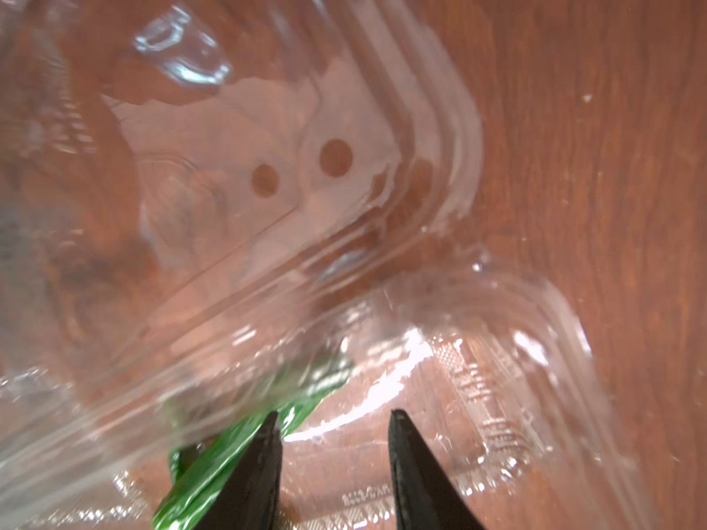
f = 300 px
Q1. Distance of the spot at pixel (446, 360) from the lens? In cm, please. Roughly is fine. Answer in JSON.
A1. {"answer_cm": 11}

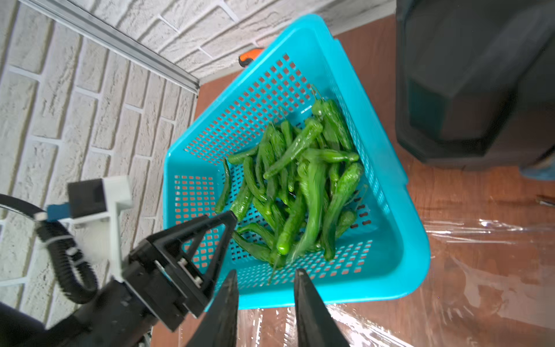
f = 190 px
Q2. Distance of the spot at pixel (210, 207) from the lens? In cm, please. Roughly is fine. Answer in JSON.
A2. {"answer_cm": 41}

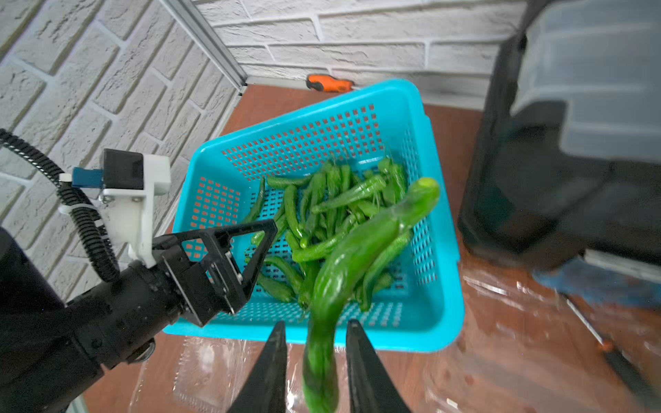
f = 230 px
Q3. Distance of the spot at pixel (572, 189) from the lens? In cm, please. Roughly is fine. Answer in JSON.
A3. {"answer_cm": 12}

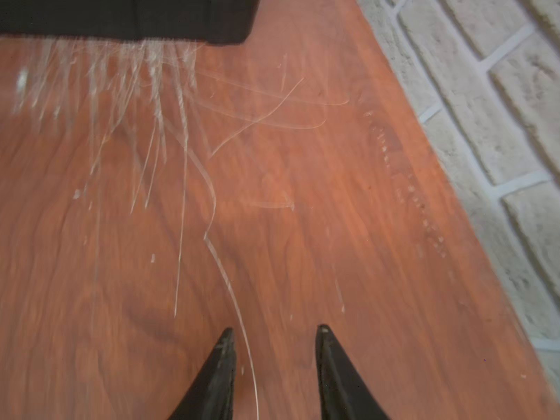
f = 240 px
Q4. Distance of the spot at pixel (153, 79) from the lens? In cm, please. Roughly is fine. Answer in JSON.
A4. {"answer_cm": 17}

